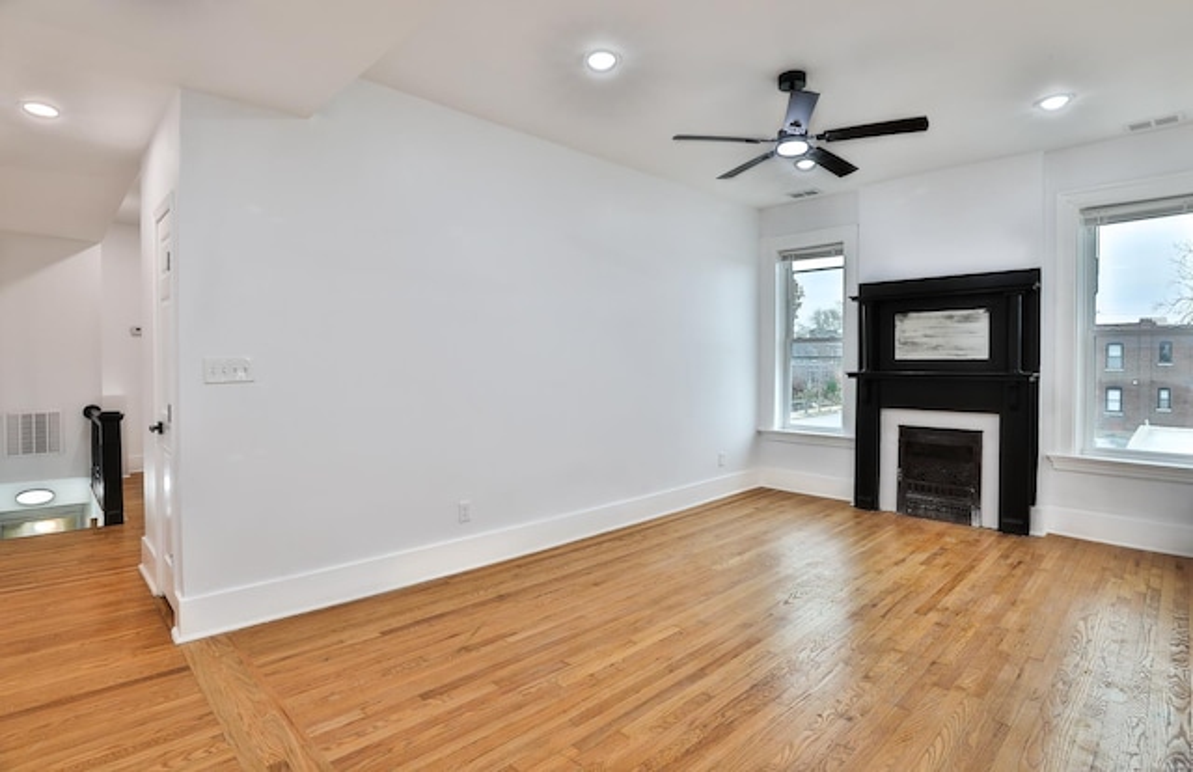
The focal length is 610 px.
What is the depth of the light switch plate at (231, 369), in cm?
290.2
